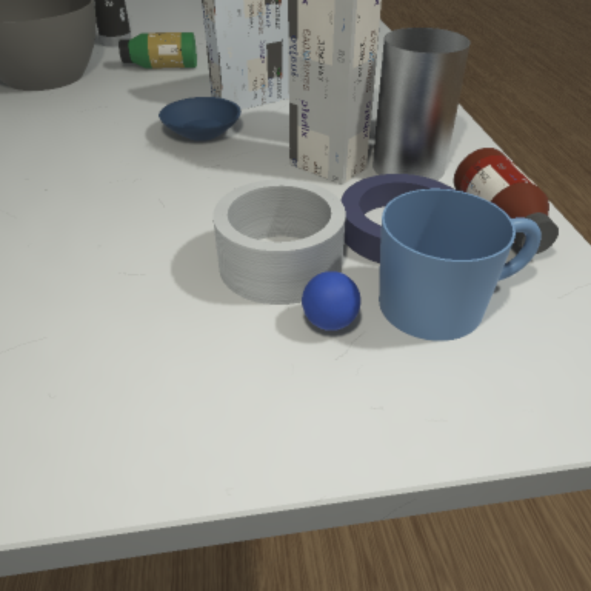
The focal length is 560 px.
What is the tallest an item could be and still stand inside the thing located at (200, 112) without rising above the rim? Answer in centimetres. 2cm
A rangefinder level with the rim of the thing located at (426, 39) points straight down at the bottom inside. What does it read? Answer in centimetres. 12cm
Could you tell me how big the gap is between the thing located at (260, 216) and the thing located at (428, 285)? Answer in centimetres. 3cm
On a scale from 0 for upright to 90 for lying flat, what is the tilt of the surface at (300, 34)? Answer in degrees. 0 degrees
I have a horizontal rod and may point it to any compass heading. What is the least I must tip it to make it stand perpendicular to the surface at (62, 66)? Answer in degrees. 28 degrees
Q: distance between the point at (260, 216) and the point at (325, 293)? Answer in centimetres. 12cm
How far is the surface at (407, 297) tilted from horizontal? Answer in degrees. 86 degrees
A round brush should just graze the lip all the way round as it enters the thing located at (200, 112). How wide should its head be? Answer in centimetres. 8cm
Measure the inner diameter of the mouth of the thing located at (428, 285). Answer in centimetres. 8cm
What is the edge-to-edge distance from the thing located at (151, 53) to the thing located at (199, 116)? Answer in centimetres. 15cm
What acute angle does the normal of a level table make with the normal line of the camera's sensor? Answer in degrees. 49 degrees
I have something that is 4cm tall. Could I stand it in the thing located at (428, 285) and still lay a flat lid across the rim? yes
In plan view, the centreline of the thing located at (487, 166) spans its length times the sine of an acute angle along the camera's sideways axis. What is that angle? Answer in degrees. 11 degrees
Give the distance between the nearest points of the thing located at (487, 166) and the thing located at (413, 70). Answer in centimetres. 3cm
